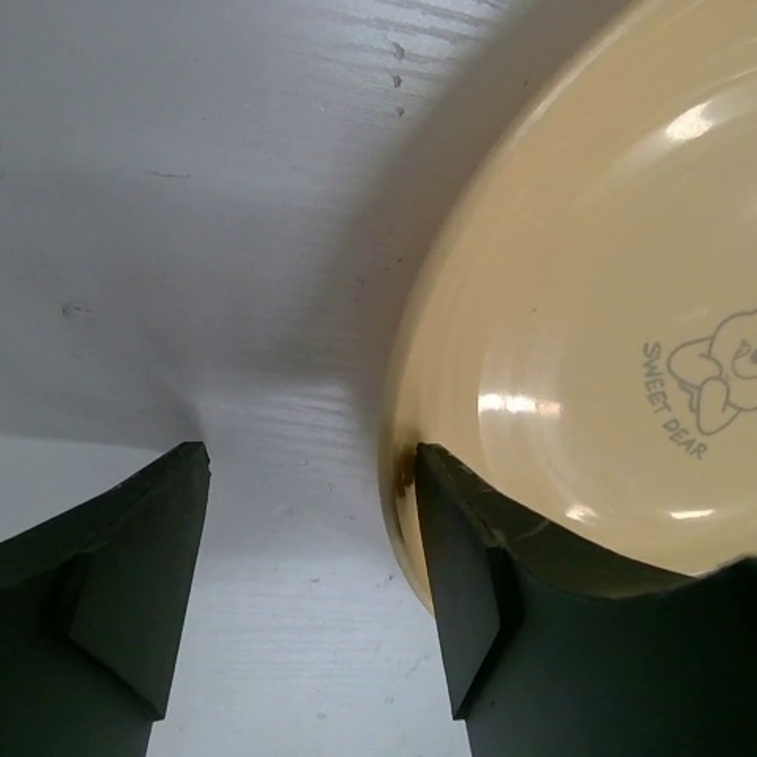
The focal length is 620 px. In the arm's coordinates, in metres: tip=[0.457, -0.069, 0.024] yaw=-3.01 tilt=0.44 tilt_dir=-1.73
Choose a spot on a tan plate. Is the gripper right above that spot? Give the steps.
Tan plate: at (615, 330)
Going straight down, the gripper lands at: (303, 439)
Error right in the picture ~ 0.074 m
Error up in the picture ~ 0.028 m
Picture right, in the arm's axes = (cos(yaw), sin(yaw)) = (cos(-3.01), sin(-3.01)) = (-0.991, -0.131)
Picture up, in the arm's axes = (-sin(yaw), cos(yaw)) = (0.131, -0.991)
Move = error right * picture right + error up * picture up = 0.074 * (-0.991, -0.131) + 0.028 * (0.131, -0.991) = (-0.070, -0.037) m
New position = tip + move = (0.457, -0.069) + (-0.070, -0.037) = (0.387, -0.106) m
Distance to move = sqrt((-0.070)**2 + (-0.037)**2) = 0.079 m
Lined up (within 0.02 m)? 0.079 >= 0.02, so no
